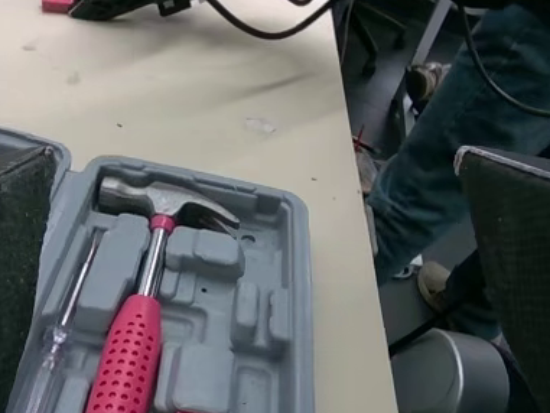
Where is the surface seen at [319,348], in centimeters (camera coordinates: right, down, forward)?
(2.1, 6.7, 26.7)

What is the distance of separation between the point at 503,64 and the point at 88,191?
0.671 meters

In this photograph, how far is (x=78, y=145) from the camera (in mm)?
341

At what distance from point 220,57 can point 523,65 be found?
48.7cm

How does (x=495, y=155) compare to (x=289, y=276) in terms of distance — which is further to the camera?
(x=289, y=276)

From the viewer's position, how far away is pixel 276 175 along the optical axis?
0.369 meters

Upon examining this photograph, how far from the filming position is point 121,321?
0.223 m

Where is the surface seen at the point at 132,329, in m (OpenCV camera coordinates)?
(-0.057, 0.049, 0.220)

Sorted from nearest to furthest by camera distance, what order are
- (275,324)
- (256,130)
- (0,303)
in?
(0,303)
(275,324)
(256,130)

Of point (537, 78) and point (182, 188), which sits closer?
point (182, 188)

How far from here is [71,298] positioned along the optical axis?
0.746 ft

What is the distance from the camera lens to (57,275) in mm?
233

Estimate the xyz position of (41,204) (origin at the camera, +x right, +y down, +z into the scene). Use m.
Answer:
(-0.039, 0.000, 0.091)

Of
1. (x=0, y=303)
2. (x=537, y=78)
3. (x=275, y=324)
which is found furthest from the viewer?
(x=537, y=78)

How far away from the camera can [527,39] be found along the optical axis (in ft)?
2.477

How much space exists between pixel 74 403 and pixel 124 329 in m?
0.034

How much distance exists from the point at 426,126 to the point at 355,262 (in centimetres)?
60.0

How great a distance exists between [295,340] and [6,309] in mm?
181

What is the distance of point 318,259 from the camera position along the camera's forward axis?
319mm

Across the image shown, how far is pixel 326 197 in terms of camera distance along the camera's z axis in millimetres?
367

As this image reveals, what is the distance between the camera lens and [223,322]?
0.822 ft

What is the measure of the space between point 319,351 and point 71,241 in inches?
4.97
